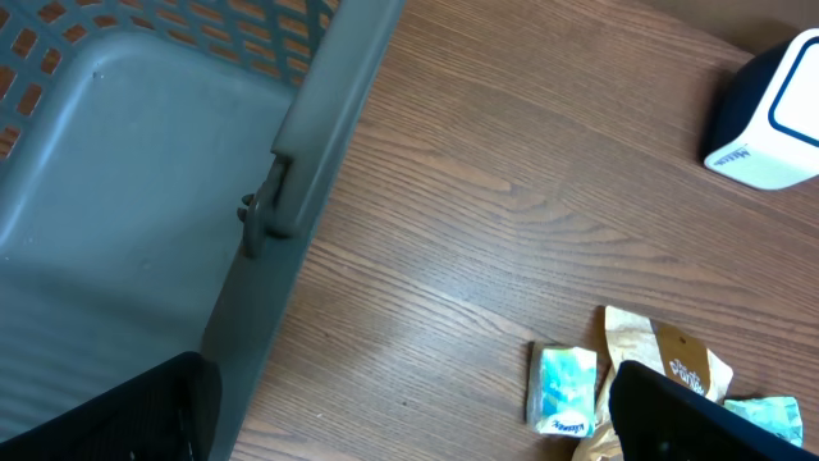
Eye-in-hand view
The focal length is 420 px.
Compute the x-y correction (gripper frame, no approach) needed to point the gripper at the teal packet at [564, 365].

13.2 cm to the right, 18.7 cm down

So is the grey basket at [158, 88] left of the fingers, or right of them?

Left

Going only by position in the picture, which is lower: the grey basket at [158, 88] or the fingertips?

The fingertips

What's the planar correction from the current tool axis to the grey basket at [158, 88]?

21.4 cm to the left, 2.7 cm up

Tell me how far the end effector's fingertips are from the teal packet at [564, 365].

30.2 cm

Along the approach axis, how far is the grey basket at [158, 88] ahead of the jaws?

29.4 cm

